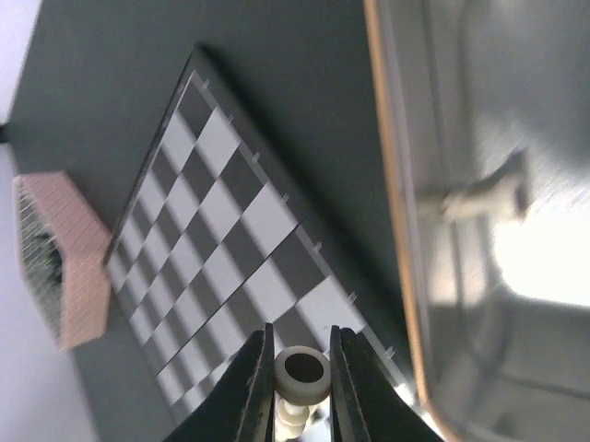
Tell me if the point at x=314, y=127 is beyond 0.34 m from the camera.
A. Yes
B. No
B

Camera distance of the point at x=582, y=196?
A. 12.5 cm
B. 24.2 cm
A

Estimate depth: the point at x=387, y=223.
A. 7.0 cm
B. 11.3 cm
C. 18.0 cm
C

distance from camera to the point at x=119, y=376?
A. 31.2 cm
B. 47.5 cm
B

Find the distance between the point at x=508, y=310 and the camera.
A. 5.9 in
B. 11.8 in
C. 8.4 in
A

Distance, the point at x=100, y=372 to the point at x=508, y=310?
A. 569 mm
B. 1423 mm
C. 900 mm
A

